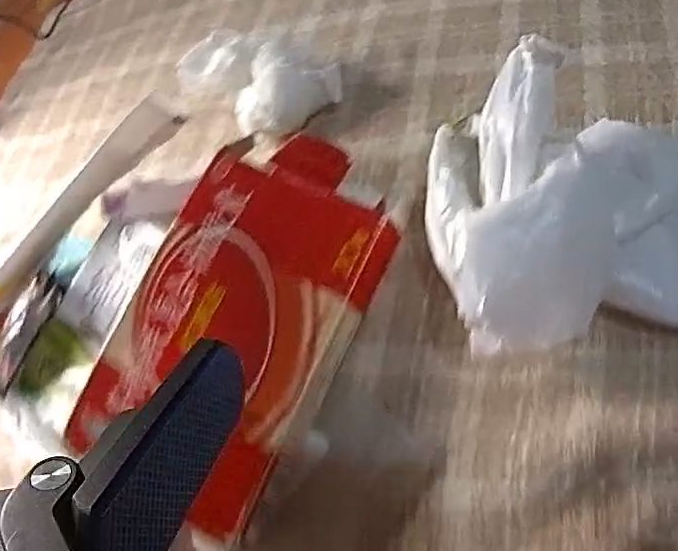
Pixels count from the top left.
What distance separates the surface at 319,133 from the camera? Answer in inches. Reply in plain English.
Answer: Around 11.7 in.
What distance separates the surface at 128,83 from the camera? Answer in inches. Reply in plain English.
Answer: Around 15.6 in.
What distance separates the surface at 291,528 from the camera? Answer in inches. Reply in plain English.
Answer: Around 8.6 in.
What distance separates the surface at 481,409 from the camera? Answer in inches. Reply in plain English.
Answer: Around 8.2 in.
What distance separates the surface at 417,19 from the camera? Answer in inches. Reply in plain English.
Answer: Around 12.0 in.
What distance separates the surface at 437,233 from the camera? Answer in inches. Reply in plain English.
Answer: Around 8.2 in.
